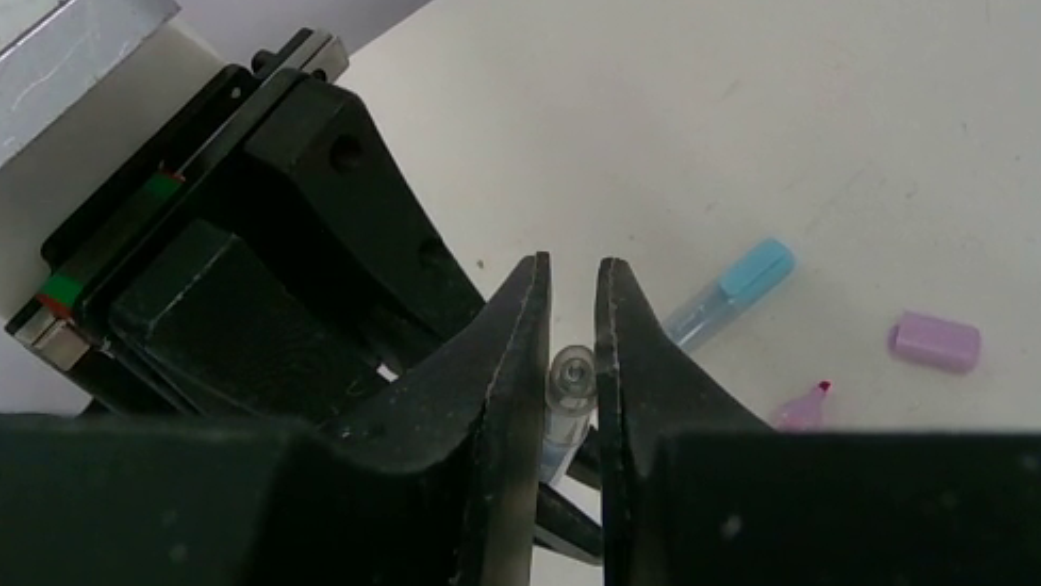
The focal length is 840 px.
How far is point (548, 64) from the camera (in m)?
0.628
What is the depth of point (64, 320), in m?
0.139
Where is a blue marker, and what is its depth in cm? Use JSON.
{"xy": [769, 261], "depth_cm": 48.1}
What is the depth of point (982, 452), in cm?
3.4
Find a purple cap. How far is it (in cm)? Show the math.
Pixel: (924, 339)
Opposite edges: (893, 332), (978, 352)
Span in the image = √((978 - 893)² + (352 - 332)²) = 87 px
True span ≈ 4.3 cm
Distance from the camera = focal length · true span / span in the image = 840 · 4.3 / 87 = 41.5 cm
